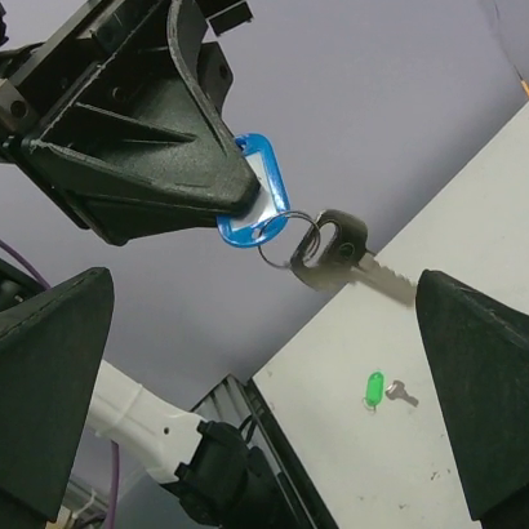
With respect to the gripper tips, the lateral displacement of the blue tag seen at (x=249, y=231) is 4mm left.
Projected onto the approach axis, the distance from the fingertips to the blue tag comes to 8mm.
